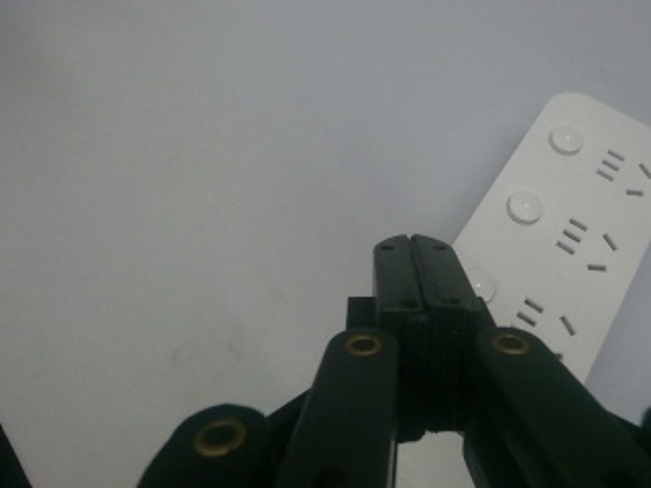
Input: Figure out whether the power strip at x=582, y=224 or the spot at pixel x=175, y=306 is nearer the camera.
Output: the power strip at x=582, y=224
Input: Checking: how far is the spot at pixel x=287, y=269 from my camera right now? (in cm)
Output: around 20.6 centimeters
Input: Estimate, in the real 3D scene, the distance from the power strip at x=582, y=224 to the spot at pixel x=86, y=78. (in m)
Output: around 0.265 meters
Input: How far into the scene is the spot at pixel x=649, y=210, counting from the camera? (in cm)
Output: around 17.6 centimeters
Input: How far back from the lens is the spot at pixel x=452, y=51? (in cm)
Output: around 25.7 centimeters
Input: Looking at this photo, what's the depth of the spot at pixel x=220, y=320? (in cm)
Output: around 19.8 centimeters
